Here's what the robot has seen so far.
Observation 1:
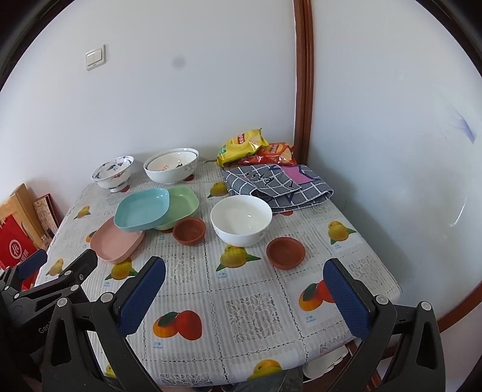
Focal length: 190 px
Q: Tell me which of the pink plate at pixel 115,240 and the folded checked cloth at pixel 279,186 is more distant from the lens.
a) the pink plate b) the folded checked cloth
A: b)
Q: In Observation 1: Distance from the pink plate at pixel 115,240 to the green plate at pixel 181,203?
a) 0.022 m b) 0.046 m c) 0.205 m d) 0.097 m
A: c)
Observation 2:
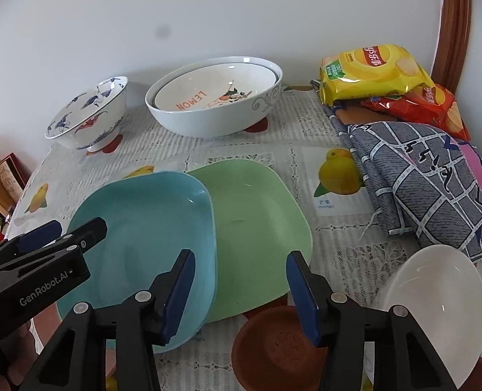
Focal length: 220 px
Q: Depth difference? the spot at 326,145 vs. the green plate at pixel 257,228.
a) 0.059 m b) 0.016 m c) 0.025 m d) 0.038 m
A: a)
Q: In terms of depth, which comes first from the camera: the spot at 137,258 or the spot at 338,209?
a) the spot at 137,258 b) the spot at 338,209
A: a)
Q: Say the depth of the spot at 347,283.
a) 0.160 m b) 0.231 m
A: a)
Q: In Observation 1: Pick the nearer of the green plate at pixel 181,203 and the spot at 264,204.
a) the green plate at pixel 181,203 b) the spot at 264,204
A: b)
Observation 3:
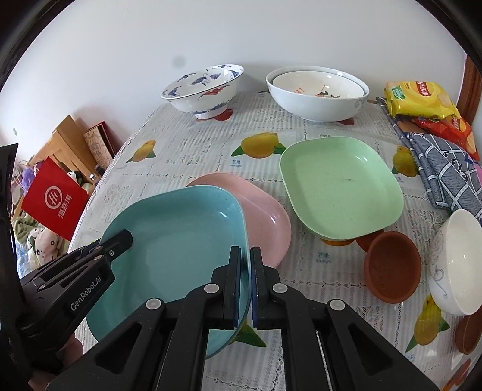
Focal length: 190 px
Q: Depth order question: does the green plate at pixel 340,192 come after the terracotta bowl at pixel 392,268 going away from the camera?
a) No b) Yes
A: b)
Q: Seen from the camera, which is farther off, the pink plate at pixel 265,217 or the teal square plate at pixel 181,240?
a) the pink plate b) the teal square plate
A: a)
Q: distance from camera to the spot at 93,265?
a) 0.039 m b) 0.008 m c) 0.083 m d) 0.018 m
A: c)
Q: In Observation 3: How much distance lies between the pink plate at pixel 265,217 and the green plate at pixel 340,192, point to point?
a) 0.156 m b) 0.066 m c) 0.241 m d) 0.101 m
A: d)
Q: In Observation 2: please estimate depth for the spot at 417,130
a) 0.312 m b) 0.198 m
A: b)
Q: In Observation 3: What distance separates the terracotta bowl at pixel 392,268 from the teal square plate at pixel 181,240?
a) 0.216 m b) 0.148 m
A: a)
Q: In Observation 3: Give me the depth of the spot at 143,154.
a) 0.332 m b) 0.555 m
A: a)
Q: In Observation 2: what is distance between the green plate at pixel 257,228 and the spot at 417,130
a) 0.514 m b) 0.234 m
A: b)
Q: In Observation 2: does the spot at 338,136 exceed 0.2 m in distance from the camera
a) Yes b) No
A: a)
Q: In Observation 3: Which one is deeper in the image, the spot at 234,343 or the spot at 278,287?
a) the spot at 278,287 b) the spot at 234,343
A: b)
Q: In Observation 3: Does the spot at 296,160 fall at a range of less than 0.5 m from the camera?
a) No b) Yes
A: b)
